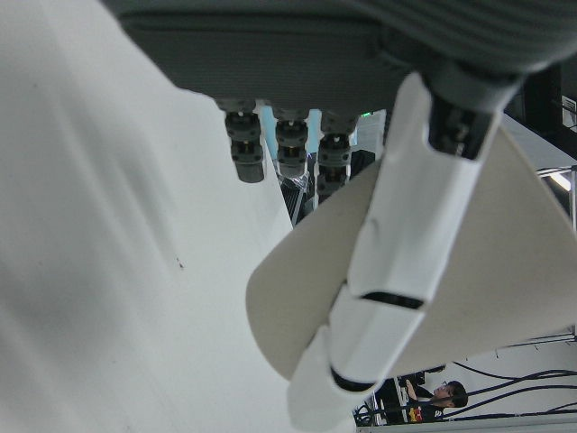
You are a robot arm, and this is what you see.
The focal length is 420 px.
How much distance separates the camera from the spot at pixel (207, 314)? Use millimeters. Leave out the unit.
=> 327
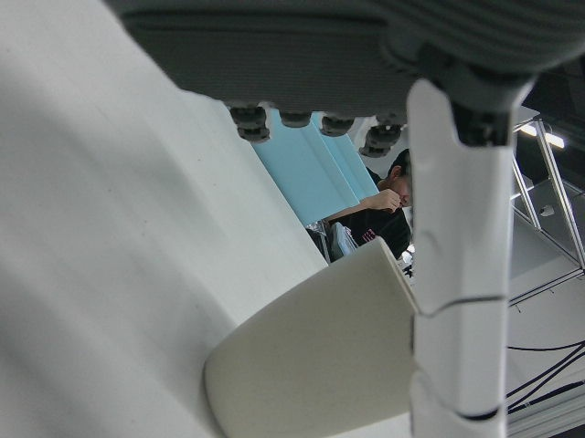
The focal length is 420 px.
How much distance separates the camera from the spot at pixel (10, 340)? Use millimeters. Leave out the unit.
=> 125
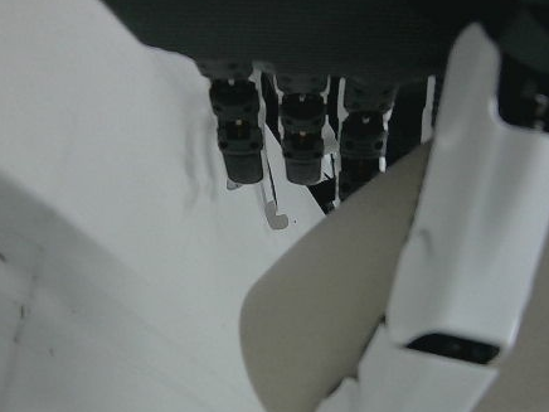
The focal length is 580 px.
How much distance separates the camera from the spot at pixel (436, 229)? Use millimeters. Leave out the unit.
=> 79
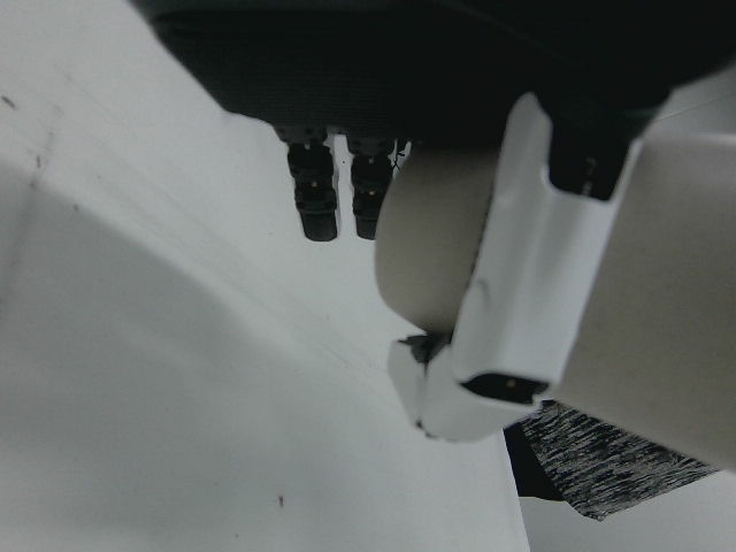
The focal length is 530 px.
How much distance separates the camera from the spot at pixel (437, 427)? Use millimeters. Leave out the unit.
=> 97
